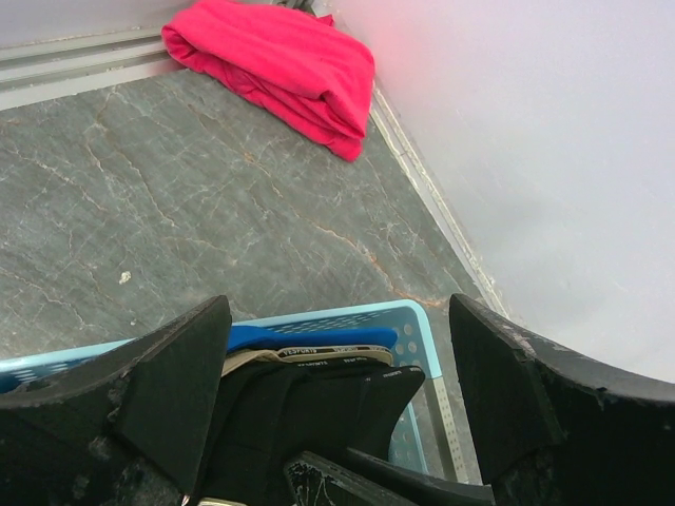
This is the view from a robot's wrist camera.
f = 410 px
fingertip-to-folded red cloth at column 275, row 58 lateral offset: left 5.9 centimetres
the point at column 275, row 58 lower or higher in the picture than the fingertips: higher
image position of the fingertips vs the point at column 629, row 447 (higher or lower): higher
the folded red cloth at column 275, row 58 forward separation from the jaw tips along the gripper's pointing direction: 30.5 centimetres
